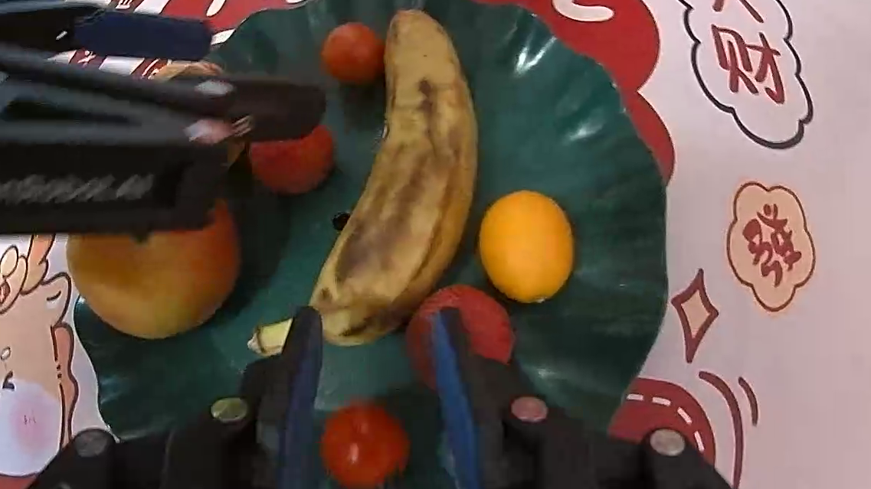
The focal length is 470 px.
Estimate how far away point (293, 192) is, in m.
0.182
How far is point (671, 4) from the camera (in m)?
0.203
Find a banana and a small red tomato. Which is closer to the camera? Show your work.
Banana: at (414, 176), depth ≈ 14.6 cm
Small red tomato: at (364, 445), depth ≈ 11.7 cm
Depths: 11.7 < 14.6
Closer to the camera: small red tomato
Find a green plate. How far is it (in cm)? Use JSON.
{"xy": [597, 130], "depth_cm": 15.7}
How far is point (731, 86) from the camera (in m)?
0.174
